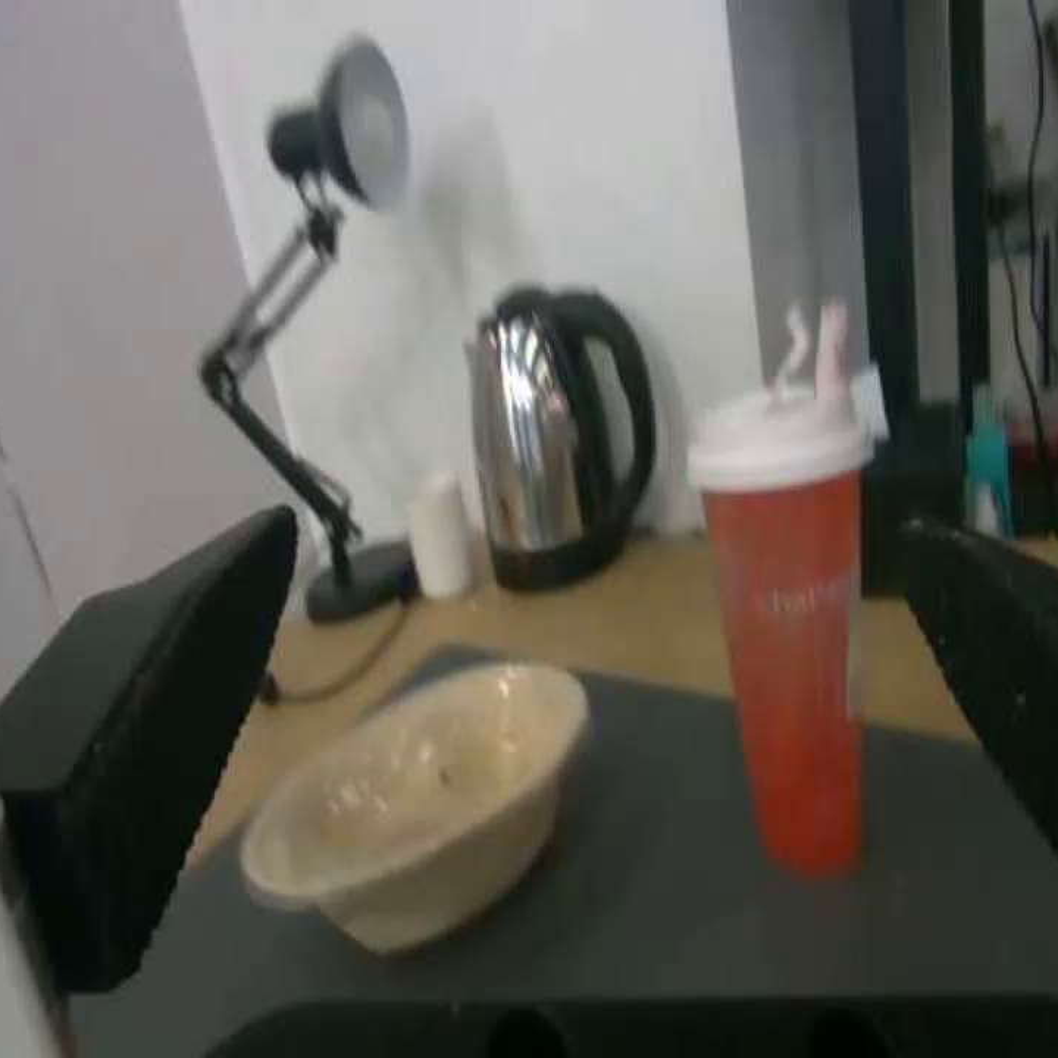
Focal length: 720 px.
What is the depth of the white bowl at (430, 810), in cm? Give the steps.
Real size ≈ 13.3 cm
Edges: (370, 720), (491, 901)
Size in pixels = √((491 − 370)² + (901 − 720)²) = 218 px
Distance = focal length × real size / size in pixels = 720 × 13.3 / 218 = 43.9 cm
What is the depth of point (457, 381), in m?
0.962
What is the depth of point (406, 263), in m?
0.945
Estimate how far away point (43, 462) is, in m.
1.008
